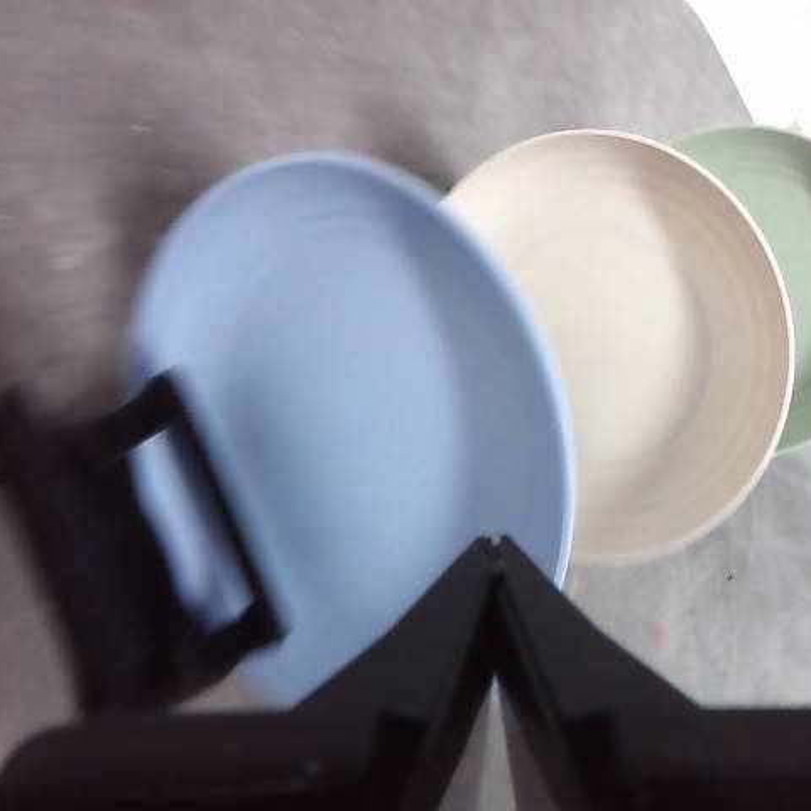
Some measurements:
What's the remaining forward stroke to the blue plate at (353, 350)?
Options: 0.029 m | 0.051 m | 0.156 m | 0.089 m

0.156 m

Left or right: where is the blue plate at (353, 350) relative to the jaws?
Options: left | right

left

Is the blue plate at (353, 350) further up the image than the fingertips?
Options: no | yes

yes

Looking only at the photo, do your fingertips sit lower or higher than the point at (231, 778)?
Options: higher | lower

higher

